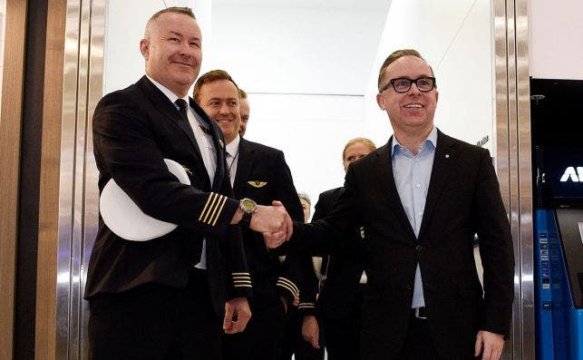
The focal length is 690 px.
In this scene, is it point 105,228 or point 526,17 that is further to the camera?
point 526,17

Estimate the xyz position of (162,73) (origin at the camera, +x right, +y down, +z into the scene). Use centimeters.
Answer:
(-37, -31, 200)

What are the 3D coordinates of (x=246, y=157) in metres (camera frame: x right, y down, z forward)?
(-0.17, -0.08, 2.57)

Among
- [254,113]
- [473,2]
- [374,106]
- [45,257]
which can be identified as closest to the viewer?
[45,257]

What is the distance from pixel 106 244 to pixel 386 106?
1.03 metres

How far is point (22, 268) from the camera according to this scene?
2480 millimetres

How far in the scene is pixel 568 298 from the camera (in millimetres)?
2359

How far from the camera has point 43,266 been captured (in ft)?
8.06

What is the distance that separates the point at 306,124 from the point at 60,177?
281 inches

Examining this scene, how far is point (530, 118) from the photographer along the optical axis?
2.60 metres

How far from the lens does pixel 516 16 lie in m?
2.56

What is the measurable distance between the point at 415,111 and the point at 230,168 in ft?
2.47

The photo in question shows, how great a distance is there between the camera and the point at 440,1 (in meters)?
3.68

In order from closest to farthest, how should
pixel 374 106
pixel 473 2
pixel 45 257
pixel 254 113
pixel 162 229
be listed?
pixel 162 229, pixel 45 257, pixel 473 2, pixel 374 106, pixel 254 113

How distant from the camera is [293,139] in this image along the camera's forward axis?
9406 mm

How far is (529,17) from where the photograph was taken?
2562 mm

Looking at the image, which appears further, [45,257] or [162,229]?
[45,257]

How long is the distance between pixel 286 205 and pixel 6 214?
1.00m

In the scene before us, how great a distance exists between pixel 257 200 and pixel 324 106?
7.16 meters

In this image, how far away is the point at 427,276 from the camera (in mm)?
1942

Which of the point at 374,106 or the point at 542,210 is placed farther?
the point at 374,106

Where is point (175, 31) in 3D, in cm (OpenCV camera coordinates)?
(-34, -44, 204)

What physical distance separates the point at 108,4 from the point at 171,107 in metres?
0.98
